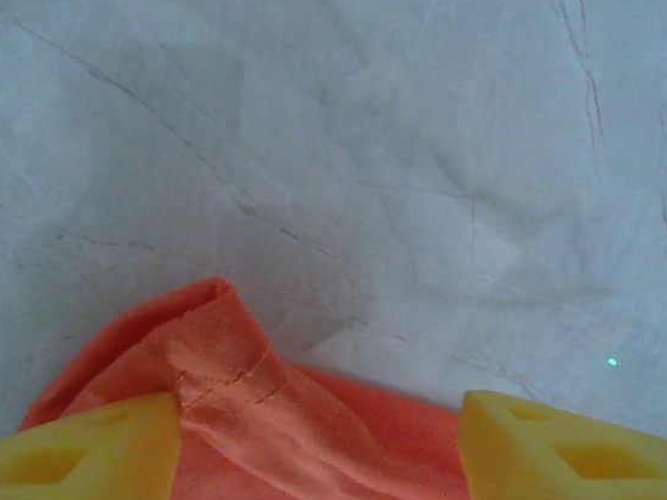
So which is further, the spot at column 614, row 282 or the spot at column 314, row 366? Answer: The spot at column 614, row 282
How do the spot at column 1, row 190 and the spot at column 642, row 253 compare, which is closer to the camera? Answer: The spot at column 1, row 190
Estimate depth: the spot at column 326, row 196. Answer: 0.102 m
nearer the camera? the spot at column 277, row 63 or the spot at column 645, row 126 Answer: The spot at column 277, row 63
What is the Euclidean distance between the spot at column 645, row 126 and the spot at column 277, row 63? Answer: 0.099 m
